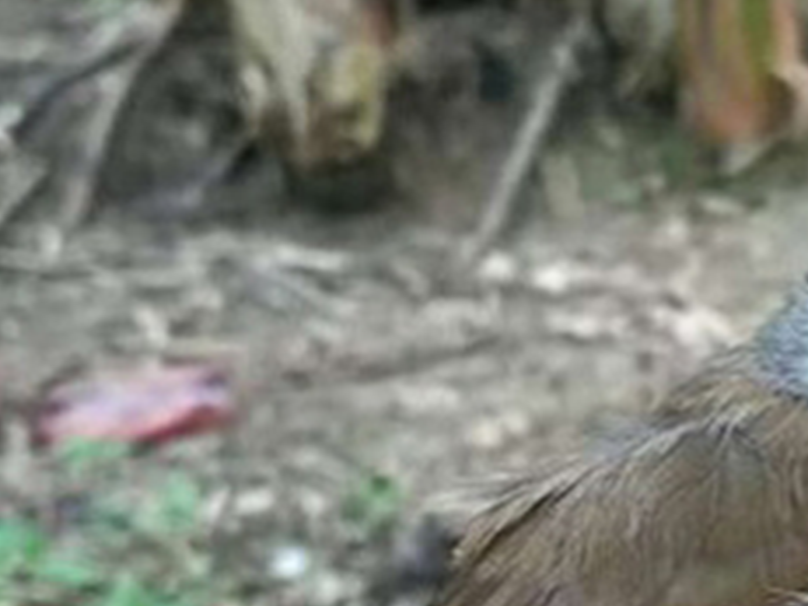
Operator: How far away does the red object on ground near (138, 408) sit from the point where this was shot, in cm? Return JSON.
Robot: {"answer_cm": 112}
